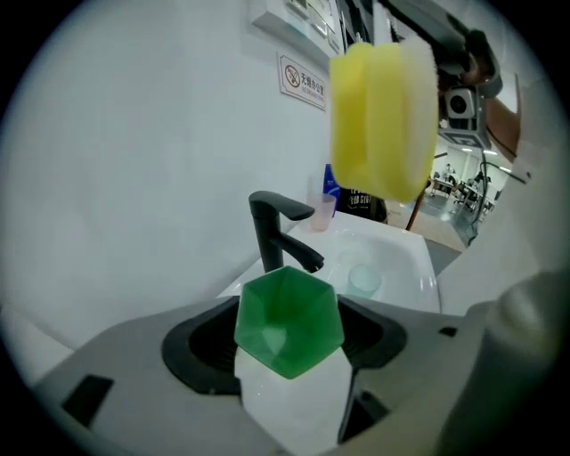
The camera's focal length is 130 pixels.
Input: Estimate depth: the surface at x=164, y=194.
Output: approximately 14.5 cm
Input: Estimate depth: the surface at x=162, y=226.
Output: approximately 15.3 cm
Input: Estimate depth: the surface at x=192, y=176.
Output: approximately 17.1 cm
Input: Estimate depth: the surface at x=381, y=251.
Output: approximately 32.5 cm
